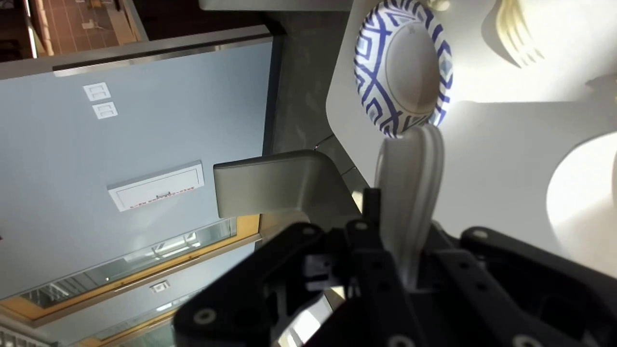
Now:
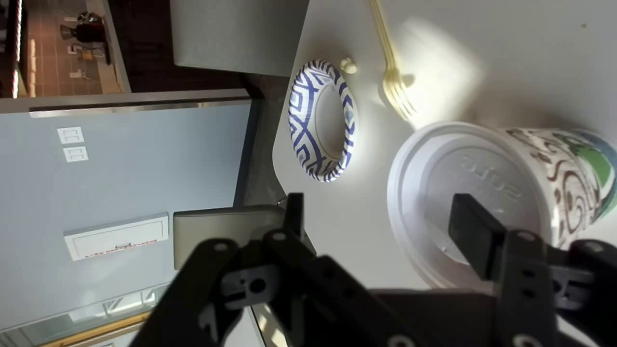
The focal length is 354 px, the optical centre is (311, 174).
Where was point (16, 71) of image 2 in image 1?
[30, 28]
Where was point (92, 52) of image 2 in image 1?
[101, 0]
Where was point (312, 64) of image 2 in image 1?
[391, 3]
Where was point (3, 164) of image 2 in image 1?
[39, 126]
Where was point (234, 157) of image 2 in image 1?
[260, 99]
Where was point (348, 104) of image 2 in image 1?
[445, 52]
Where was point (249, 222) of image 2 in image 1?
[288, 169]
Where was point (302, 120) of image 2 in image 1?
[371, 70]
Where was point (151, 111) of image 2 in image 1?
[172, 58]
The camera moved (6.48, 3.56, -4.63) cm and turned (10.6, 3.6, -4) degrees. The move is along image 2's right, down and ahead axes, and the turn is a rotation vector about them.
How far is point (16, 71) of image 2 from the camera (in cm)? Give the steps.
In image 1: (30, 28)
Lens distortion: small
Corrected for the turn = (30, 28) rotated by (-10.6, -3.6, 4) degrees = (20, 75)
Parallax in x = 20 - 16 = 4 px, too small to triangulate
Depth: about 246.2 cm
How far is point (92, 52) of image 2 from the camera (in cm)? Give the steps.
In image 1: (101, 0)
Lens distortion: small
Corrected for the turn = (101, 0) rotated by (-10.6, -3.6, 4) degrees = (97, 56)
Parallax in x = 97 - 92 = 5 px, too small to triangulate
Depth: about 303.5 cm
